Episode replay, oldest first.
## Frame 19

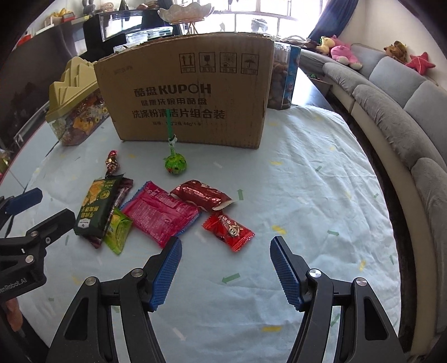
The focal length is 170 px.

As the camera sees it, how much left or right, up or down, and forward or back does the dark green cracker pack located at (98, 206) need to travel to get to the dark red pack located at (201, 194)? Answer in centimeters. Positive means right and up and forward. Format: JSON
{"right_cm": 11.8, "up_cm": 1.4, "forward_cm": 1.1}

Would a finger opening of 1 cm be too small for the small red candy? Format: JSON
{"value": true}

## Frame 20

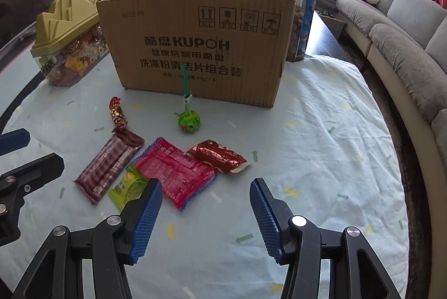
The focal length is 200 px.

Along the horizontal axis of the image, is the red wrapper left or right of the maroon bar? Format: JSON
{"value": "right"}

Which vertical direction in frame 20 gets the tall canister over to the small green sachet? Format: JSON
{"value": "down"}

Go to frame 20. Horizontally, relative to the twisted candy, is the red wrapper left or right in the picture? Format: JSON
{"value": "right"}

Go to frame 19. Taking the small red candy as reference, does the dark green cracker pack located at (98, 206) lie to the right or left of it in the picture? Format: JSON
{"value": "left"}

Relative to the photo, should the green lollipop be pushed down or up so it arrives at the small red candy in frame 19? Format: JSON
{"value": "down"}

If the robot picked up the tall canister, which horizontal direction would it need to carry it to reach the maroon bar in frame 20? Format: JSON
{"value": "left"}

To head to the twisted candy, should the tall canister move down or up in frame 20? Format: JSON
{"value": "down"}

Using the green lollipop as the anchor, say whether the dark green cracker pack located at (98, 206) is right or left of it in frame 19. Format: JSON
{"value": "left"}

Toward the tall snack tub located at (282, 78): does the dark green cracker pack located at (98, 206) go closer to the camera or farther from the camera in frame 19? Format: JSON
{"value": "farther"}

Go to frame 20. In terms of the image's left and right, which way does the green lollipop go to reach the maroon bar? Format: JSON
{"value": "left"}

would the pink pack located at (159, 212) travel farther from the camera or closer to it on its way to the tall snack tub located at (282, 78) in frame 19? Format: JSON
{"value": "farther"}

